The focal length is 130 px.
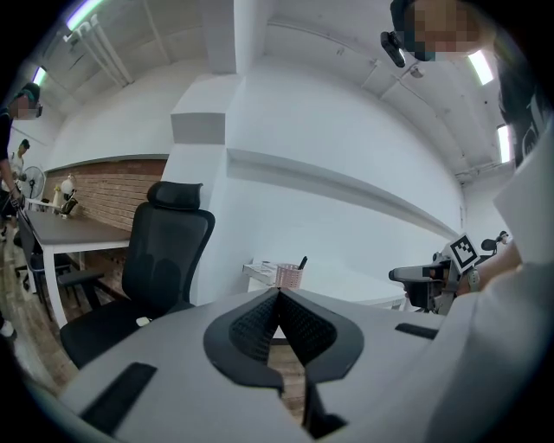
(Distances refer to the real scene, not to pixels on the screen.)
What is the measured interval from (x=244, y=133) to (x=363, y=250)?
4.591ft

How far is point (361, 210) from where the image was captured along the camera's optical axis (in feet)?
3.627

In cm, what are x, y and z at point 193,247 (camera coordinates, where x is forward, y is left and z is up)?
(55.5, 40.2, -12.7)

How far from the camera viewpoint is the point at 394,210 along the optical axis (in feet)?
3.900

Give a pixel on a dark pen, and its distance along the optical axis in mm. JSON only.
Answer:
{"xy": [302, 262], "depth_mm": 394}

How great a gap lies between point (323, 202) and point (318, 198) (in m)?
0.048

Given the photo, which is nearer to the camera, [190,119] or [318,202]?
[190,119]

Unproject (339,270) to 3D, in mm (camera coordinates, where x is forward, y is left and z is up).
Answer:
(1021, -532, -422)

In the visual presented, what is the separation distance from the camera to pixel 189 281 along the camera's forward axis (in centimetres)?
51.0

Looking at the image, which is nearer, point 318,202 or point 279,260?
point 279,260

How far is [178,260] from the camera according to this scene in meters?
0.520

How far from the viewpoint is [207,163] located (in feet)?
2.445

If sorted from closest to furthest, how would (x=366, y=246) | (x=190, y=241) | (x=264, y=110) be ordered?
(x=190, y=241), (x=264, y=110), (x=366, y=246)

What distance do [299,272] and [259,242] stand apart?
0.597 meters

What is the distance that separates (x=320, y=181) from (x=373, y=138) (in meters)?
0.822

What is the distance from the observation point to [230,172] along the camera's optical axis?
37.43 inches

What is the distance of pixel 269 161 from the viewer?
92.9 cm

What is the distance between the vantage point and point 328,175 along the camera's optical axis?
988mm
